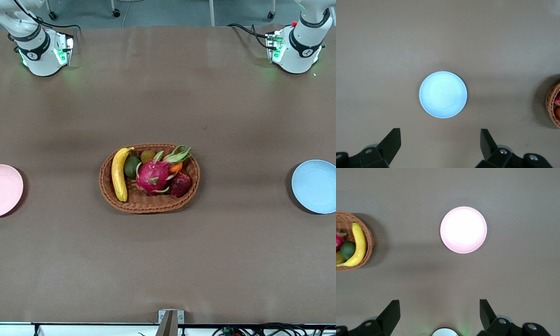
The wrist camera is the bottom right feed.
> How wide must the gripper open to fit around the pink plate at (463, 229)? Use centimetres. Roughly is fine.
20
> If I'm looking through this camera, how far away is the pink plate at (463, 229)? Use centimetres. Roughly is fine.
59
